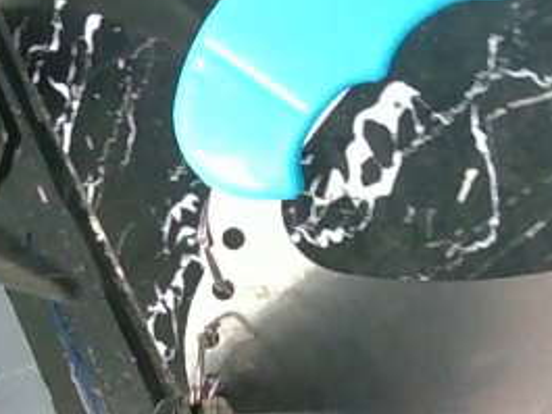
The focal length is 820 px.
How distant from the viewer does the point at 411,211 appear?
0.259m

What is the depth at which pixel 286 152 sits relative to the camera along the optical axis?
5.72 inches

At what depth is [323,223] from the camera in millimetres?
291

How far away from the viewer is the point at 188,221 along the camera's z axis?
0.358 meters

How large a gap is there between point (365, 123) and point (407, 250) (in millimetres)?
43

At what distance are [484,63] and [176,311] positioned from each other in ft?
0.650

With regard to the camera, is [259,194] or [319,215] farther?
[319,215]

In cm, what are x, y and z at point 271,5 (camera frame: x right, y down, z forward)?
(-0.1, -3.3, 14.1)

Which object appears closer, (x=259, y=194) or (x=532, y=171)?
(x=259, y=194)

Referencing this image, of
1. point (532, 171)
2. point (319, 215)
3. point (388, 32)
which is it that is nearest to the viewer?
point (388, 32)

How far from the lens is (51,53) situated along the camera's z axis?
1.442 feet

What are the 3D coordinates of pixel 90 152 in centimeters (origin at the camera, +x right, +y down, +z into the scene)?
(-9.6, -2.7, 42.1)

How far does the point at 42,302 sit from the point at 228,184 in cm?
38.7

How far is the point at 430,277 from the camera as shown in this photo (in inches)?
10.10

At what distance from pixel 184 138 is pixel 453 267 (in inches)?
5.09

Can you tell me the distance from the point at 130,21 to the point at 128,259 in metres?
0.193

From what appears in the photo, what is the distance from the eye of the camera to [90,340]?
1.527ft

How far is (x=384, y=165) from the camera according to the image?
10.45 inches

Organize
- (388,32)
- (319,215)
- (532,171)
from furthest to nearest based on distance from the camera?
1. (319,215)
2. (532,171)
3. (388,32)

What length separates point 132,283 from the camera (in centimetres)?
40.9

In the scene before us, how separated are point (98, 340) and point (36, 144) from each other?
0.122 metres

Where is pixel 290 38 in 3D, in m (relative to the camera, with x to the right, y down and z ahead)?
(0.002, -0.028, 0.142)
